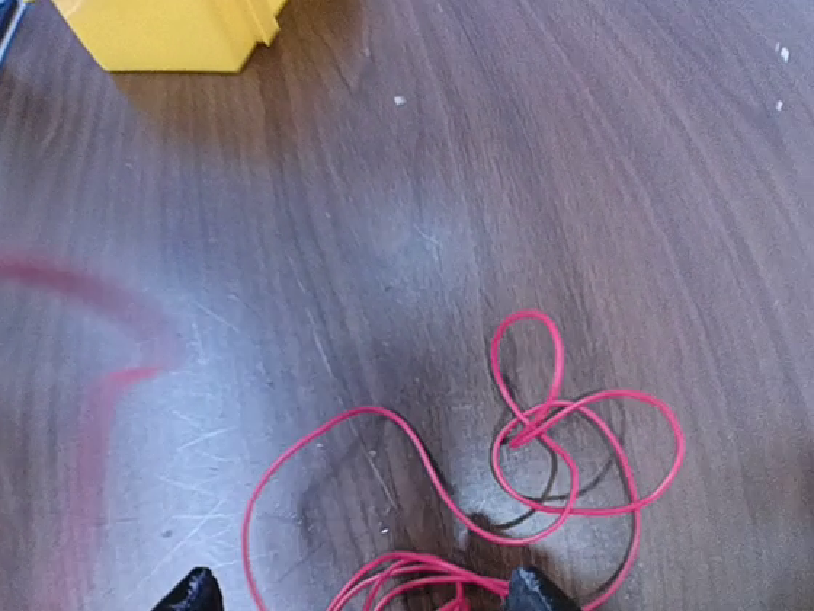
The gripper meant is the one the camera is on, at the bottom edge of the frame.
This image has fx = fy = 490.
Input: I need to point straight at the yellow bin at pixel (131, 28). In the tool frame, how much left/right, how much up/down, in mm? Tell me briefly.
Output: Move the gripper 116 mm left and 149 mm up.
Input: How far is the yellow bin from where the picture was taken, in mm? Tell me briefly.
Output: The camera is 199 mm from the yellow bin.
